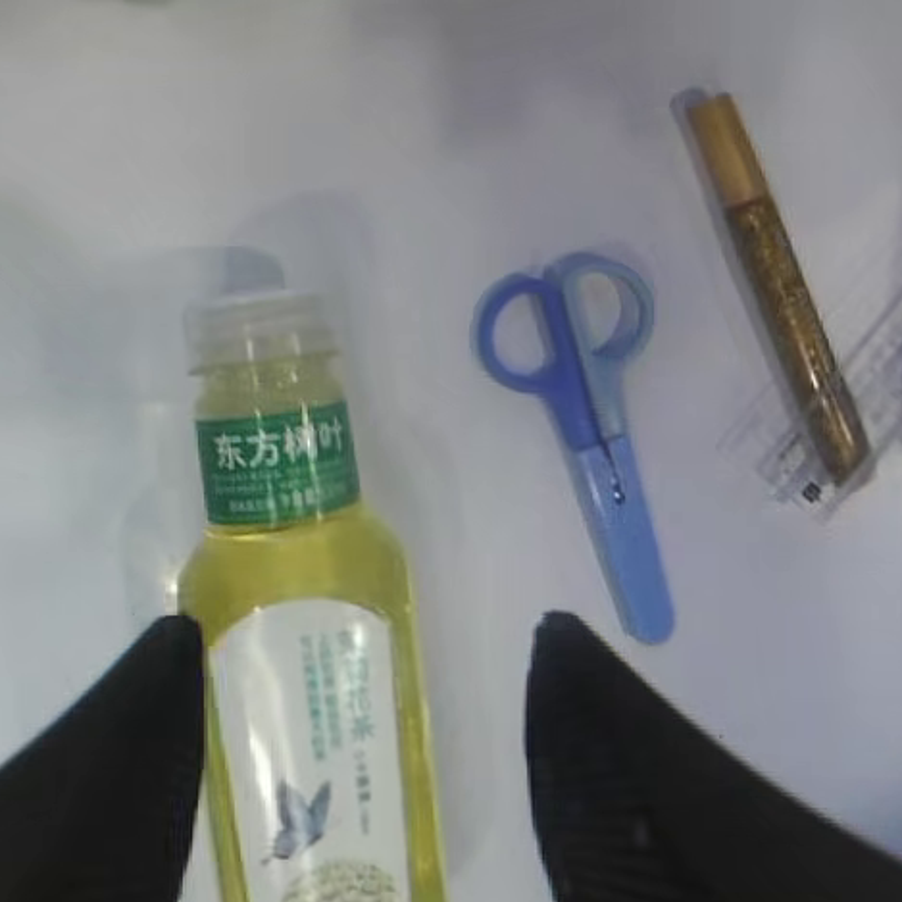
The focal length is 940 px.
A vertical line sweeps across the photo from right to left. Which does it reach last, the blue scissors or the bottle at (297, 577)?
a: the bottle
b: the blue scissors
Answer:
a
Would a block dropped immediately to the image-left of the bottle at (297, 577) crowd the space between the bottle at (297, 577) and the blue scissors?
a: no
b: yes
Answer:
a
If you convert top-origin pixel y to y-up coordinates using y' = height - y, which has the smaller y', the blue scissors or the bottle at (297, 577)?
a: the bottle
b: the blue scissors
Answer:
a
